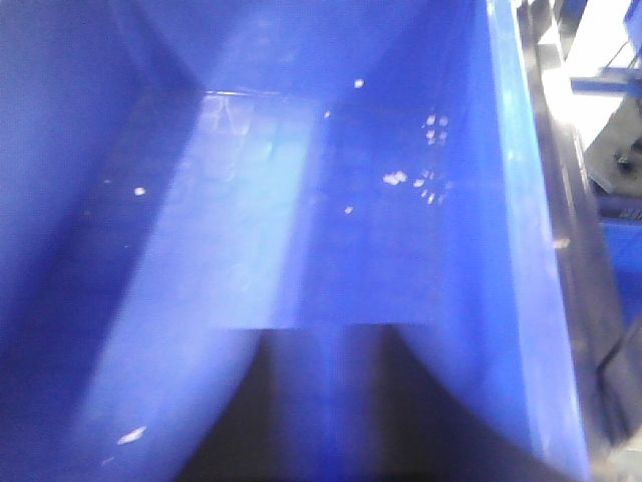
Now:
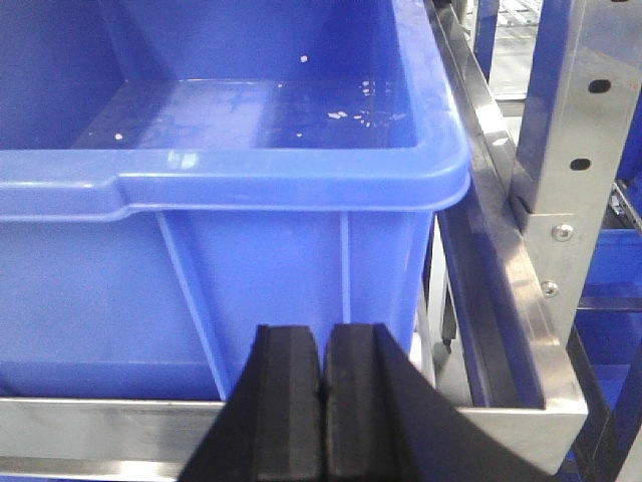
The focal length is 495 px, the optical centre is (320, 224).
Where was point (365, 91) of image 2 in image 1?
[429, 136]
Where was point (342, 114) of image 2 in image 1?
[401, 178]
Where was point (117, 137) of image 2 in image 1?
[138, 191]
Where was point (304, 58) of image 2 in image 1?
[360, 83]
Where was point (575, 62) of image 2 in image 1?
out of view
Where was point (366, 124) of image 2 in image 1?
[429, 197]
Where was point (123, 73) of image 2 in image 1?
[143, 80]
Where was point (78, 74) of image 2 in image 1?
[90, 111]
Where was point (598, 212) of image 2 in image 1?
out of view
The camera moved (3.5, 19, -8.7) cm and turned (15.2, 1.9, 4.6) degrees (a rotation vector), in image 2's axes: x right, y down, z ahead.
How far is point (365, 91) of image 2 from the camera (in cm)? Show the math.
Match in image 1: (429, 136)
Lens distortion: small
With the camera's turn undone = (429, 136) rotated by (-15.2, -1.9, -4.6) degrees = (408, 261)
Shift in y = 261 - 91 = 170 px
Pixels from centre = 261 - 224 = 37 px
Depth = (focal length * move down - pixels from centre * move ahead) / shift = (495 * 19 - 37 * (-8.7)) / 170 = (9405 - (-321.9)) / 170 = 9726.9 / 170 = 57.2 cm
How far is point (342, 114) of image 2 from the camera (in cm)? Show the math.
Match in image 1: (401, 178)
Lens distortion: small
With the camera's turn undone = (401, 178) rotated by (-15.2, -1.9, -4.6) degrees = (386, 304)
Shift in y = 304 - 114 = 190 px
Pixels from centre = 304 - 224 = 80 px
Depth = (focal length * move down - pixels from centre * move ahead) / shift = (495 * 19 - 80 * (-8.7)) / 190 = (9405 - (-696)) / 190 = 10101 / 190 = 53.2 cm
